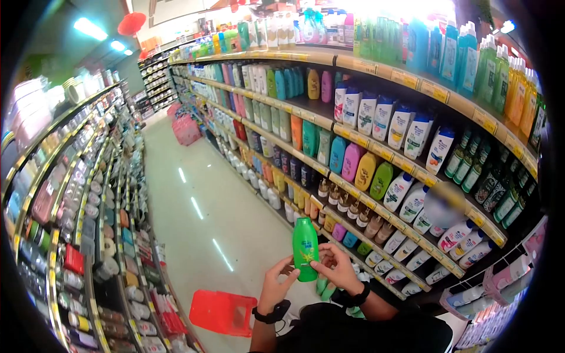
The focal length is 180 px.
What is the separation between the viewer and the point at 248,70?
1014mm

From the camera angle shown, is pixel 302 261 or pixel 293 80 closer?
pixel 302 261

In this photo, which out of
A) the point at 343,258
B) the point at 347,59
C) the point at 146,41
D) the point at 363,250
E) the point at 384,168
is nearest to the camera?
the point at 343,258

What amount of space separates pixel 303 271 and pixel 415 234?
55.9 cm

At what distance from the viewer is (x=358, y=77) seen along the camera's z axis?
0.578 m

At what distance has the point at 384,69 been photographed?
0.399 m

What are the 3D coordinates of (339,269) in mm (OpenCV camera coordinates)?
(145, 230, 355)

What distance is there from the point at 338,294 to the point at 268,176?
134.2 centimetres

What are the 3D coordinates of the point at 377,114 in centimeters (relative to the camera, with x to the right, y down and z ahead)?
(35.0, -19.3, 53.7)

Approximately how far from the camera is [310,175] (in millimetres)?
1097

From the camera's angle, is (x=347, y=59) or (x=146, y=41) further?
(x=146, y=41)

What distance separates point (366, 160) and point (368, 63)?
0.385m

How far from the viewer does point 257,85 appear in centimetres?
101.0

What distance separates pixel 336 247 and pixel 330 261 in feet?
0.189

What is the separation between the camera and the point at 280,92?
0.898 meters

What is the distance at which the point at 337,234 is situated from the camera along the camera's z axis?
1.172m

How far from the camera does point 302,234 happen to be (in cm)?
39.4

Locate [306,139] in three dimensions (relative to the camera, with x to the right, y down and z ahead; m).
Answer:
(0.155, -0.158, 0.937)

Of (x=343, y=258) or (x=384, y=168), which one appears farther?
(x=384, y=168)

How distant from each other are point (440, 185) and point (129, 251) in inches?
78.32

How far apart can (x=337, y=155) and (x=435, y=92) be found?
0.540 m

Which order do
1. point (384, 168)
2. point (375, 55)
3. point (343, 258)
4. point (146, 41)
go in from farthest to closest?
point (146, 41) → point (384, 168) → point (375, 55) → point (343, 258)

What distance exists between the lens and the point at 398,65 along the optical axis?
0.448 m
